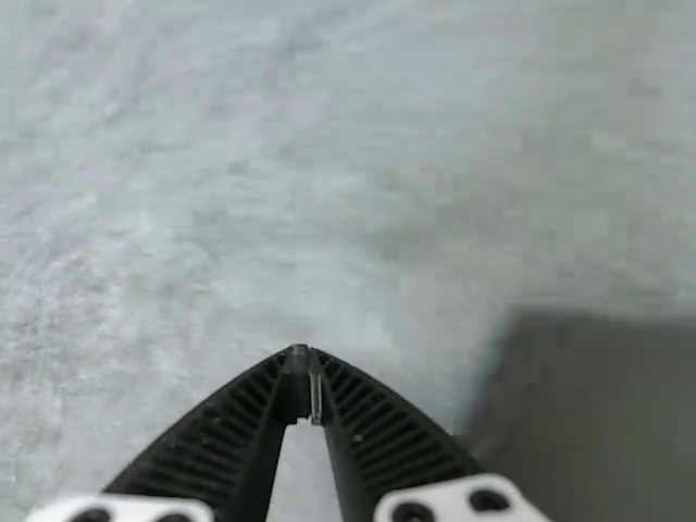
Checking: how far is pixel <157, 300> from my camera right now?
about 17.4 cm
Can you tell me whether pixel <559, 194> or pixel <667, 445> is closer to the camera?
pixel <559, 194>
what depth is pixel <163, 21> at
about 15.2 cm
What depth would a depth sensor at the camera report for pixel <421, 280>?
about 17.6 cm
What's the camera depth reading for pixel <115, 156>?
about 16.2 cm
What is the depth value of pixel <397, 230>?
about 17.1 cm
